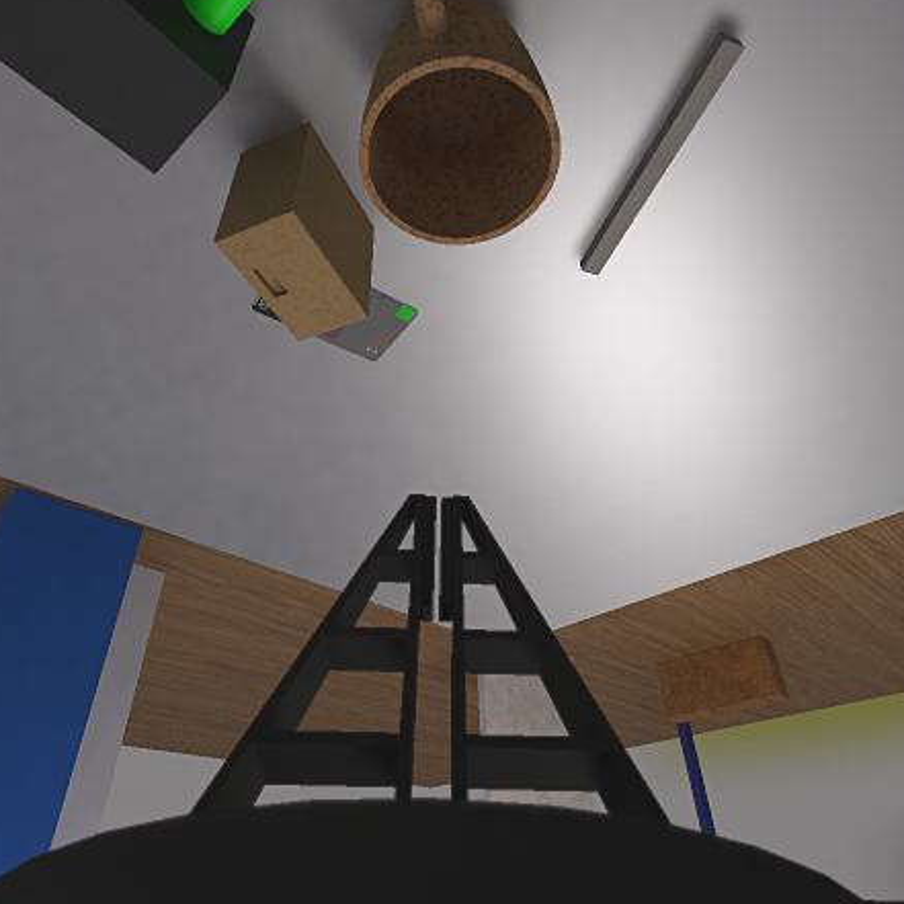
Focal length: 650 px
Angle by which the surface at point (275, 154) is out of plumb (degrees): 0
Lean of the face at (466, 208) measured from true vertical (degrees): 3
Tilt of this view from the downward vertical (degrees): 55
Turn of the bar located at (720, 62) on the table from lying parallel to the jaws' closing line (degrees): 73
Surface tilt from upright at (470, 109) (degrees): 90
